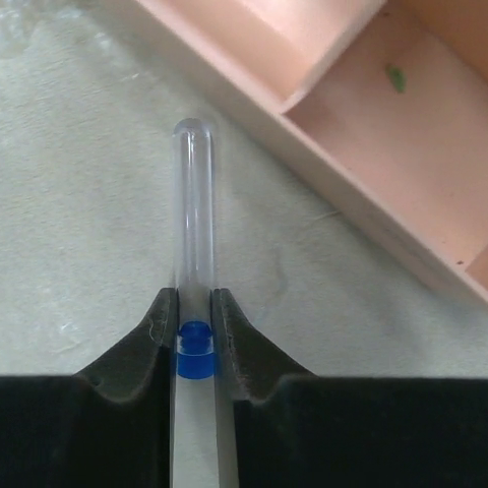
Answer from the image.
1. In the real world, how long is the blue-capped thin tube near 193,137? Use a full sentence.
The estimate for the length of the blue-capped thin tube near 193,137 is 8.3 cm.
